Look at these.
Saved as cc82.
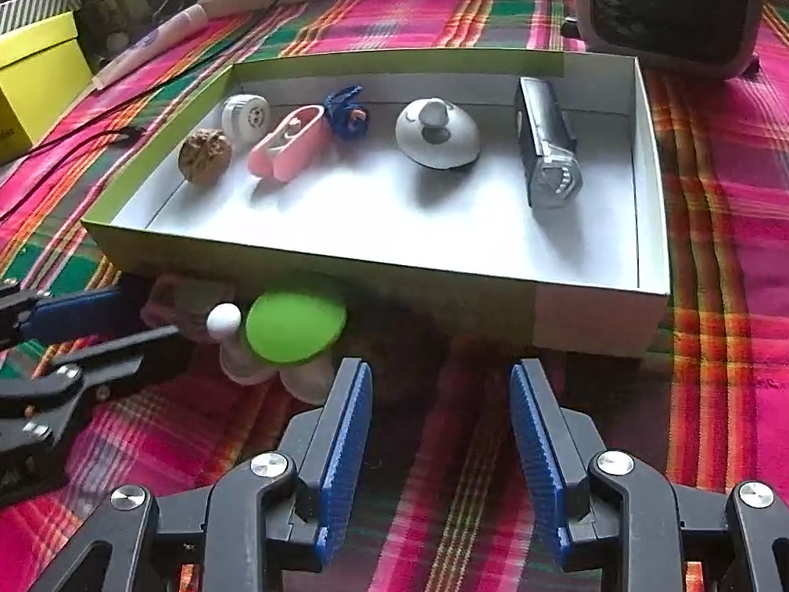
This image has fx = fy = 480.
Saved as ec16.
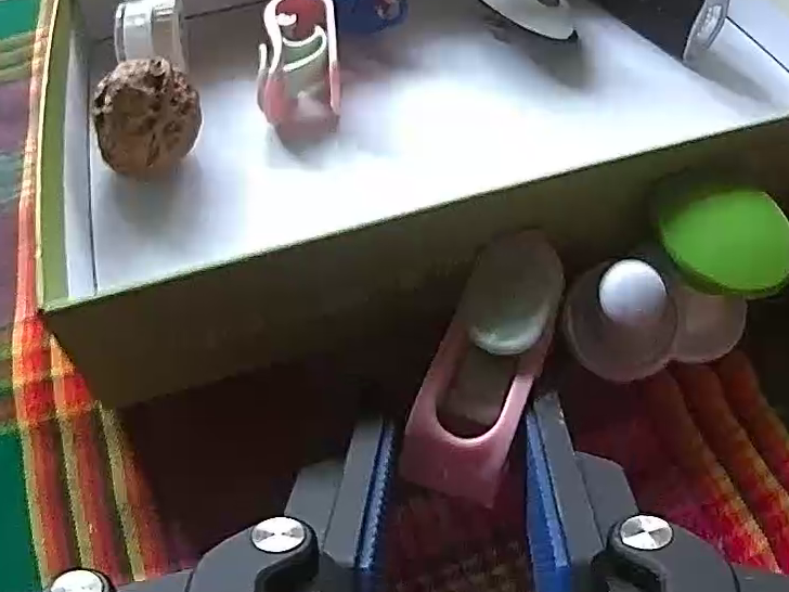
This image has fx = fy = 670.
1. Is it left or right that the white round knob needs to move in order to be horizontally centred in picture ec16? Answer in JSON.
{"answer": "left"}
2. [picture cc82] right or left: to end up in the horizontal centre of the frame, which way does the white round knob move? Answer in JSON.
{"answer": "right"}
